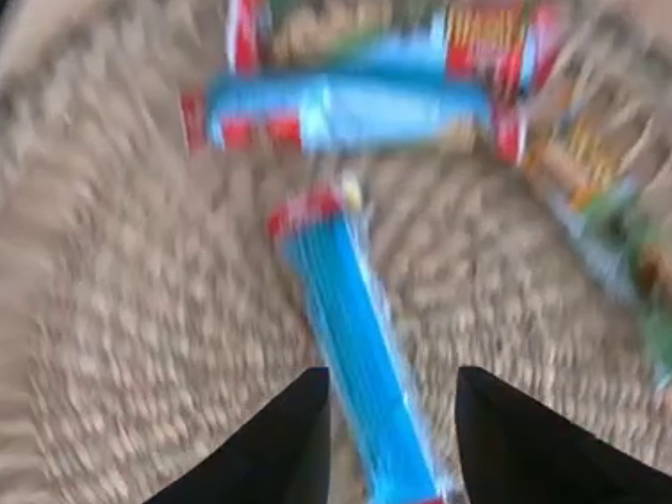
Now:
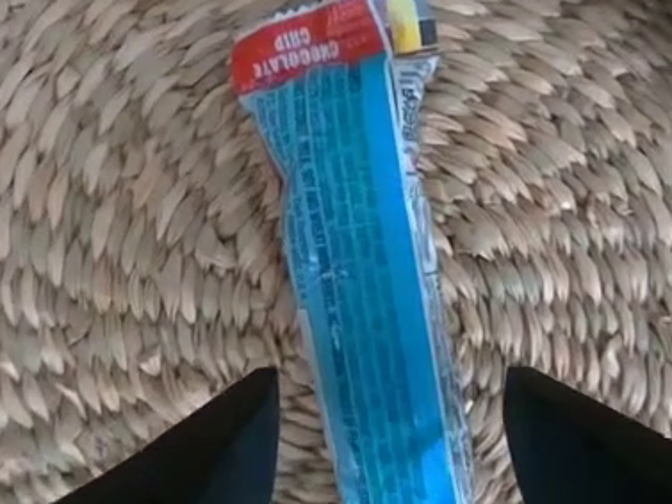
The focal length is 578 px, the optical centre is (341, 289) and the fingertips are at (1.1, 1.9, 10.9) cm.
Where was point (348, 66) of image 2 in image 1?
[326, 220]
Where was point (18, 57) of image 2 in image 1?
[152, 238]
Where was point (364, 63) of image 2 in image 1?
[334, 217]
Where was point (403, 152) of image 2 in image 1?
[362, 260]
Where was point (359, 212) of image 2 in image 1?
[344, 298]
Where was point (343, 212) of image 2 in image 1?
[336, 299]
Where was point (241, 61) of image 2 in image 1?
[271, 223]
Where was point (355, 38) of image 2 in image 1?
[327, 206]
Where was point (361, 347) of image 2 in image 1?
[357, 371]
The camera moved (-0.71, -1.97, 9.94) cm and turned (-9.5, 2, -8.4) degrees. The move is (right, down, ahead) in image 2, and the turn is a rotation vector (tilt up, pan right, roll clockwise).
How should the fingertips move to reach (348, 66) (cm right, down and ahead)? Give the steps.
Match in image 1: (326, 220)
Lens distortion: small
Corrected for the turn = (326, 220) rotated by (9.5, -2, 8.4) degrees = (323, 117)
Parallax in y = 117 − 66 = 51 px
Pixels from centre = 117 − 289 = -172 px
Depth = (focal length × move down − pixels from centre × move ahead) ÷ parallax = (578 × (-1.97) − (-172) × 9.94) ÷ 51 = (-1138.66 − (-1709.68)) ÷ 51 = 571.02 ÷ 51 = 11.2 cm
Right of the camera = (x − centre x) × depth ÷ focal length = (348 − 341) × 11.2 ÷ 578 = 0.1 cm
Down from the camera = (y − centre y) × depth ÷ focal length = (66 − 289) × 11.2 ÷ 578 = -4.3 cm
From the fingertips = (right, down, depth) − fingertips = (0.1, -4.3, 11.2) − (1.1, 1.9, 10.9) = (-1.0, -6.2, 0.3) cm
Between the fingers? no
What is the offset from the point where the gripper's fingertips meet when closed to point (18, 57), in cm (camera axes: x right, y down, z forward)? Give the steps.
Match in image 1: (152, 238)
Lens distortion: small
Corrected for the turn = (152, 238) rotated by (9.5, -2, 8.4) degrees = (140, 108)
Parallax in x = 140 − 18 = 122 px
Pixels from centre = 140 − 341 = -201 px
Depth = (focal length × move right − pixels from centre × move ahead) ÷ parallax = (578 × (-0.71) − (-201) × 9.94) ÷ 122 = (-410.38 − (-1997.94)) ÷ 122 = 1587.56 ÷ 122 = 13.0 cm
Right of the camera ≈ -7.4 cm
Down from the camera ≈ -5.3 cm
From the fingertips = (right, down, depth) − fingertips = (-7.4, -5.3, 13.0) − (1.1, 1.9, 10.9) = (-8.5, -7.2, 2.1) cm
Between the fingers? no
